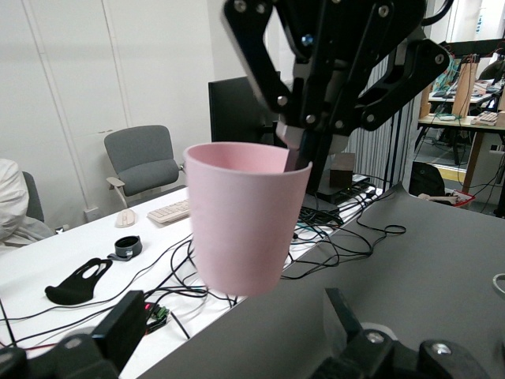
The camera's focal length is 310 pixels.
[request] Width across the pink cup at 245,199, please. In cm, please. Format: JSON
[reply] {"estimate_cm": 6.9}
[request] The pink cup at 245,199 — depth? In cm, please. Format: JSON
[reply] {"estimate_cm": 17.6}
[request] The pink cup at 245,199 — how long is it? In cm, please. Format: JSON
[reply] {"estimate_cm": 11.5}
